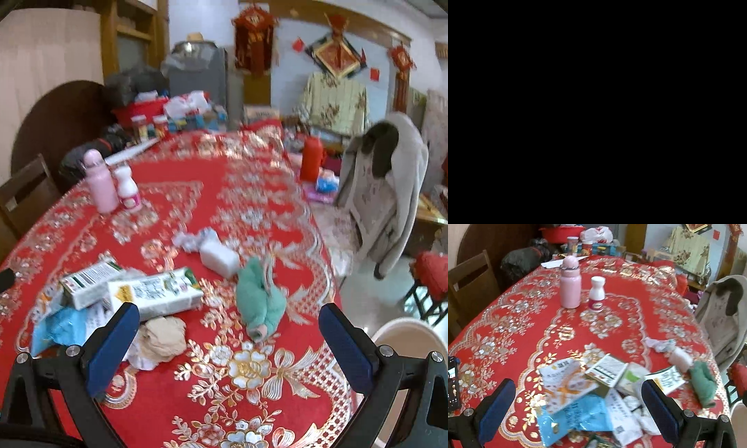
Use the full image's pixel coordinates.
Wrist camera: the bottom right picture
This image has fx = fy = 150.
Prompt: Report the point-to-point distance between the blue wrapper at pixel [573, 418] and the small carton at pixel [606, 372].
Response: 9.5 cm

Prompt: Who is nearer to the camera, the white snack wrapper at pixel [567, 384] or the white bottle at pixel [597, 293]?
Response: the white snack wrapper

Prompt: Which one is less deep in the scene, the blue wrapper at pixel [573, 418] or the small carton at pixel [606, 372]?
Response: the blue wrapper

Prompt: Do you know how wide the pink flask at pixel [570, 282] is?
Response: 6.5 cm

